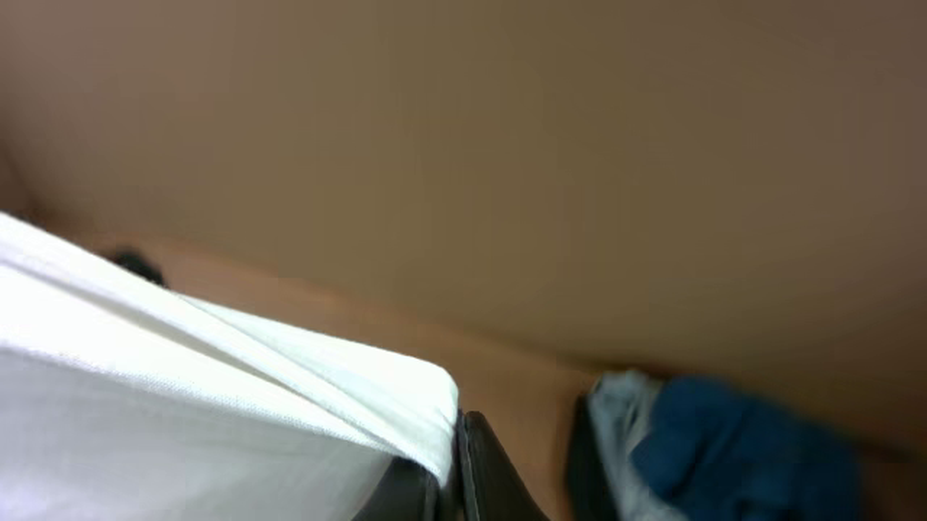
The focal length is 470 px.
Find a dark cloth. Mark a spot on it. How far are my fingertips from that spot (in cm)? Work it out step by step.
Where the fingertips would meet: at (458, 431), depth: about 9.5 cm
Dark cloth: at (742, 463), depth: about 48.1 cm
Ahead = object depth - fingertip depth = 48.1 - 9.5 = 38.6 cm
Right of the fingertips: about 29.3 cm
Down from the fingertips: about 17.7 cm
Distance = sqrt(ahead^2 + right^2 + down^2) = sqrt(38.6^2 + 29.3^2 + 17.7^2) = 51.6 cm
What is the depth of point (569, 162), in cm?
49.1
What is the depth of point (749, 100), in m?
0.397
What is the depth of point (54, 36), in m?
0.597
